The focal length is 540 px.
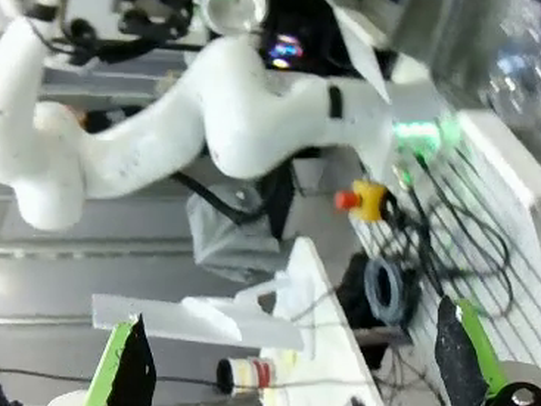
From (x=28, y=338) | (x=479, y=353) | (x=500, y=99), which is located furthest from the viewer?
(x=28, y=338)

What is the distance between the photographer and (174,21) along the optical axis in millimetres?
451

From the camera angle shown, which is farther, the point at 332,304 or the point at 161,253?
the point at 161,253

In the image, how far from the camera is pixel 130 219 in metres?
3.567

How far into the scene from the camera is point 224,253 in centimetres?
238.6

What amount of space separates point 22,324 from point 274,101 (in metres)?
2.734

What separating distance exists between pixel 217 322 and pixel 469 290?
47.0 centimetres

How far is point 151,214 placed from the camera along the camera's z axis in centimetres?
363.6

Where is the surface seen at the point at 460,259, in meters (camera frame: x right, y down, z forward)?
(0.279, 0.083, 0.750)

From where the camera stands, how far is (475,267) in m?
0.706

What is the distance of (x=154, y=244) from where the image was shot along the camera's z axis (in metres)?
3.487

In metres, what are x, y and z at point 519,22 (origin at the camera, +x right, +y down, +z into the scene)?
(0.231, -0.167, 0.441)

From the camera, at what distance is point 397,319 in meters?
0.911

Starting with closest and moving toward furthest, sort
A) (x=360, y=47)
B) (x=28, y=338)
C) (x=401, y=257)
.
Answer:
(x=360, y=47) < (x=401, y=257) < (x=28, y=338)

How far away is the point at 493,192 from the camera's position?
664 millimetres

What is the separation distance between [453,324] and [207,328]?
861 millimetres

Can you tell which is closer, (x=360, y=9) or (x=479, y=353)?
(x=479, y=353)

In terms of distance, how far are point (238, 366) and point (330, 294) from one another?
336mm

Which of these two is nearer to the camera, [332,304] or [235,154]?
[235,154]

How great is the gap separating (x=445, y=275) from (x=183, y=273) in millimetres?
2765

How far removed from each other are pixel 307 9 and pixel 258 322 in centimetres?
108.5

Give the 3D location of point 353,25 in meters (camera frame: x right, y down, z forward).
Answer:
(0.102, -0.220, 0.637)

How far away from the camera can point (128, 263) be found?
10.975 feet
